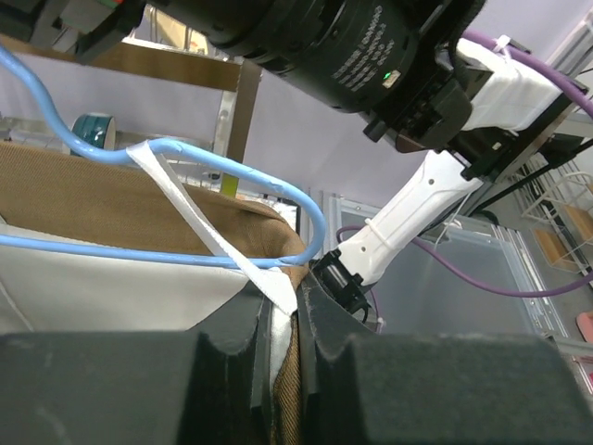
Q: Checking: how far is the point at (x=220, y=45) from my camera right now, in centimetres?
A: ~13.0 centimetres
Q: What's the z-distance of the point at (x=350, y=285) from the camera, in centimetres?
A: ~48.6 centimetres
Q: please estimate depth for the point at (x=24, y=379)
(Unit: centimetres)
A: ~3.1 centimetres
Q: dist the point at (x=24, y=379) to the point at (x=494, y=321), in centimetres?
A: ~84.1 centimetres
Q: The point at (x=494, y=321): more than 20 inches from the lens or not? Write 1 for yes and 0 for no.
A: 1
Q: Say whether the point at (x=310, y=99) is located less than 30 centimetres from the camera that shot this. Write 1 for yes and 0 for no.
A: 0
